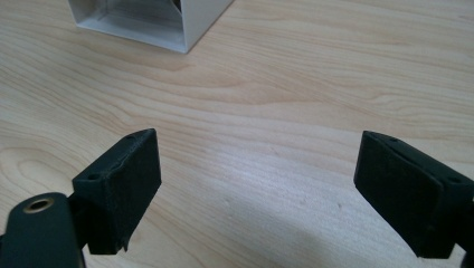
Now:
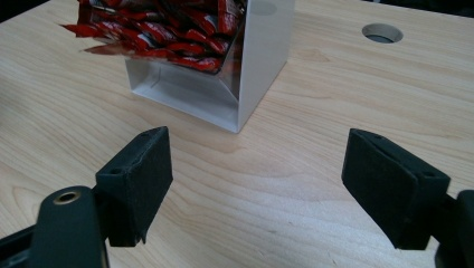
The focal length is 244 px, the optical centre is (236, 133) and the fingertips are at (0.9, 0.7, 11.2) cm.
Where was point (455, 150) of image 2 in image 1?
[404, 54]
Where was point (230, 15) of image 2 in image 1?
out of view
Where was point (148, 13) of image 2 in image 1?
out of view
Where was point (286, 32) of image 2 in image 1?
out of view
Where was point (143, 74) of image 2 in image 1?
[90, 8]
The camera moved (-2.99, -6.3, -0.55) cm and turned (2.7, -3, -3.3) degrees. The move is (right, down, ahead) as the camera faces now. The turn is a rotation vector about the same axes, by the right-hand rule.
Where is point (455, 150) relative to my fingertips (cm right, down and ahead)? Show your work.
Match in image 1: (404, 54)
Lens distortion: small
With the camera's turn undone = (404, 54) rotated by (-2.7, 3, 3.3) degrees = (425, 74)
Parallax in y = 74 − 150 = -76 px
Pixels from centre = 74 − 133 = -59 px
Depth = (focal length × move down − pixels from centre × move ahead) / parallax = (244 × (-6.3) − (-59) × (-0.55)) / (-76) = (-1537.2 − 32.45) / (-76) = -1569.65 / (-76) = 20.7 cm
Right of the camera ≈ 18.8 cm
Down from the camera ≈ 1.4 cm
From the fingertips = (right, down, depth) − fingertips = (18.8, 1.4, 20.7) − (0.9, 0.7, 11.2) = (17.9, 0.7, 9.5) cm
Is that point where the fingertips would close? no
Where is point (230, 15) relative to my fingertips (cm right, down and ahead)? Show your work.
Match in image 1: out of view, so can't triangulate
Depth by eye ≈ 15.8 cm
Right of the camera = (x − centre x) × depth / focal length = (230 − 236) × 15.8 / 244 = -0.4 cm
Down from the camera = (y − centre y) × depth / focal length = (15 − 133) × 15.8 / 244 = -7.6 cm
From the fingertips = (right, down, depth) − fingertips = (-0.4, -7.6, 15.8) − (0.9, 0.7, 11.2) = (-1.3, -8.3, 4.6) cm
Is that point where the fingertips would close? no
